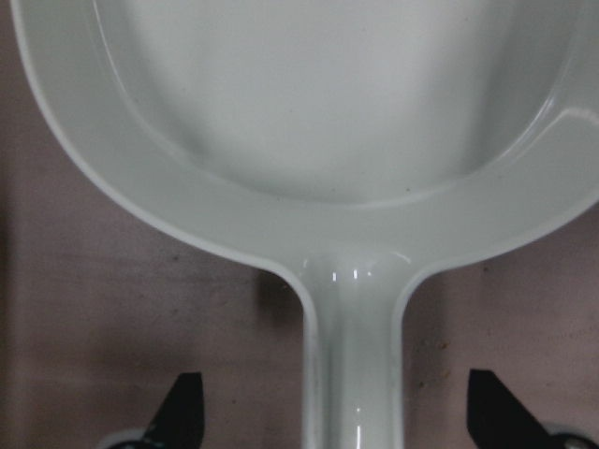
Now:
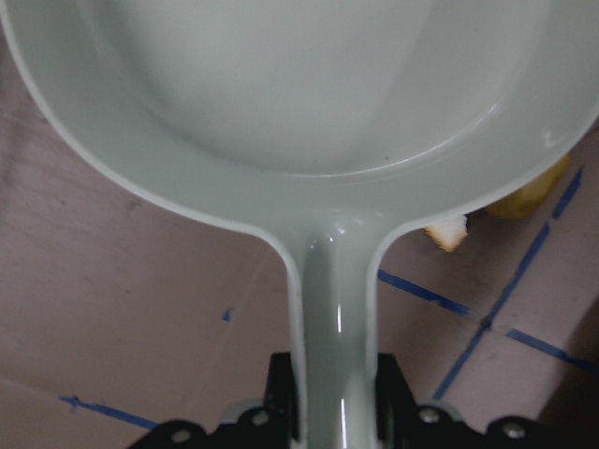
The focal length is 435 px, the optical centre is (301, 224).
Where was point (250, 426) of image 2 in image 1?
on the gripper
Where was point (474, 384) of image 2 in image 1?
out of view
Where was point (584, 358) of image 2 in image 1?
out of view
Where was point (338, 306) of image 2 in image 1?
moved
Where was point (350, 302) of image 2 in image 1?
moved
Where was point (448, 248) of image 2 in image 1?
out of view
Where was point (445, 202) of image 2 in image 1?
moved
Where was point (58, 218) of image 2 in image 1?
out of view
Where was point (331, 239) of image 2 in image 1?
moved
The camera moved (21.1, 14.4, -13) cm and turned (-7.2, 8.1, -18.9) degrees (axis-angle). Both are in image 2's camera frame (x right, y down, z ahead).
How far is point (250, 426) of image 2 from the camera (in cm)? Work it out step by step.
In image 1: it moves with the camera, so can't triangulate
Depth by eye ≈ 11.0 cm
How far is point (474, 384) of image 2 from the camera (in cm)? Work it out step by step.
In image 1: out of view, so can't triangulate
Depth by eye ≈ 45.5 cm
